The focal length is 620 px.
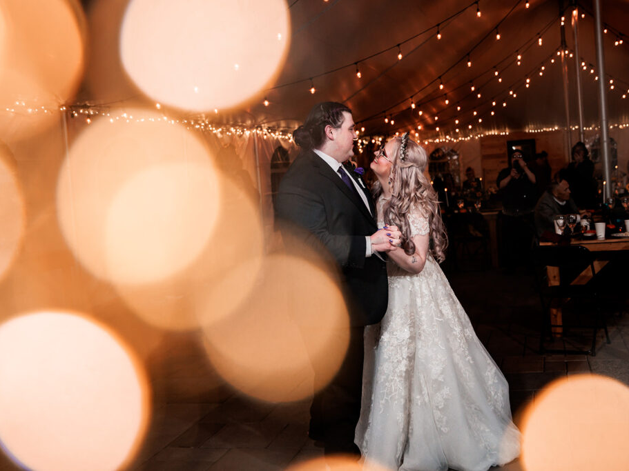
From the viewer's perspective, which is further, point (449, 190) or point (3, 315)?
point (449, 190)

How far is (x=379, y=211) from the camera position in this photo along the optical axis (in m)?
2.87

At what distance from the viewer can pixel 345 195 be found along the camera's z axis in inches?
99.2

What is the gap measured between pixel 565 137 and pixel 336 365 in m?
13.8

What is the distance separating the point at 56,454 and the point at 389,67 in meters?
7.47

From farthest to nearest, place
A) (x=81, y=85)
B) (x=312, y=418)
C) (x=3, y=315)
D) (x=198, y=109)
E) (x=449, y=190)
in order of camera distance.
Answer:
1. (x=449, y=190)
2. (x=198, y=109)
3. (x=81, y=85)
4. (x=3, y=315)
5. (x=312, y=418)

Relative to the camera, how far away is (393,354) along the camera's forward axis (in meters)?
2.71

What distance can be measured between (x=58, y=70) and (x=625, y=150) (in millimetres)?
13177

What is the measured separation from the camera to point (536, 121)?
593 inches

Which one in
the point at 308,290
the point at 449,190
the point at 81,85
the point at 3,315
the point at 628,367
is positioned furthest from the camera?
the point at 449,190

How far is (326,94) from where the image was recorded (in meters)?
8.79

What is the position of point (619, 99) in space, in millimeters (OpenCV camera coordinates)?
(7125, -3177, 14548)

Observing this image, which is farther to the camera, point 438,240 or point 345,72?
point 345,72

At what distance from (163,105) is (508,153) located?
10289mm

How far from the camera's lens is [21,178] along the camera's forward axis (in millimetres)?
6006

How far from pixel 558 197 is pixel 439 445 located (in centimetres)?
368

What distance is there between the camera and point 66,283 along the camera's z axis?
6391 millimetres

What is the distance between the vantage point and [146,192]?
25.6ft

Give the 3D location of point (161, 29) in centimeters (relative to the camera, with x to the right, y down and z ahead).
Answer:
(-147, -198, 590)

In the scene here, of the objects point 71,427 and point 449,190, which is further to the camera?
point 449,190

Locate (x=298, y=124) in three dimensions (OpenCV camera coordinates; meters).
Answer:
(-0.26, -1.80, 9.99)

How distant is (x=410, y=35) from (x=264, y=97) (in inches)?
84.0

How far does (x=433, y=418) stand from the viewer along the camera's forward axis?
2.66 m
